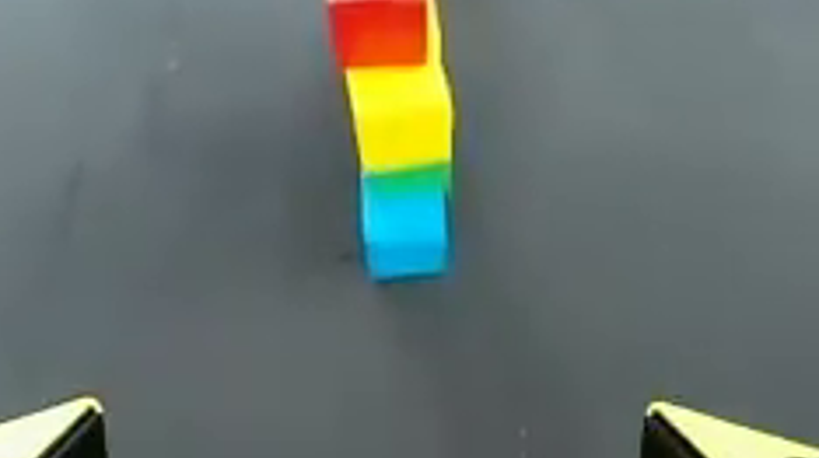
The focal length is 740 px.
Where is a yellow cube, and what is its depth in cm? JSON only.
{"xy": [400, 103], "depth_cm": 22.7}
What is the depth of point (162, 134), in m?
0.343
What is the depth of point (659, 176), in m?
0.308
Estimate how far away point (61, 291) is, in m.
0.295
